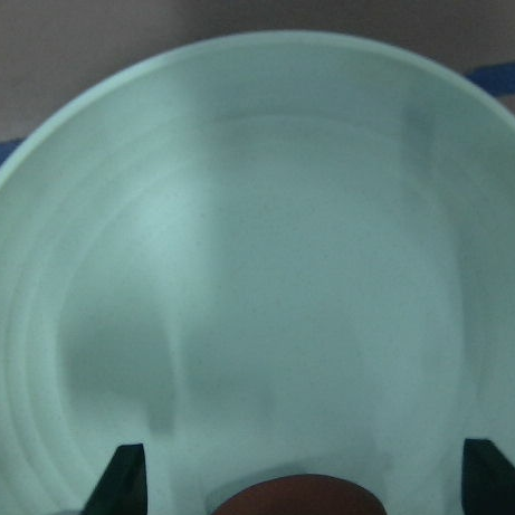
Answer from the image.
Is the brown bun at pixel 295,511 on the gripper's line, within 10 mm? no
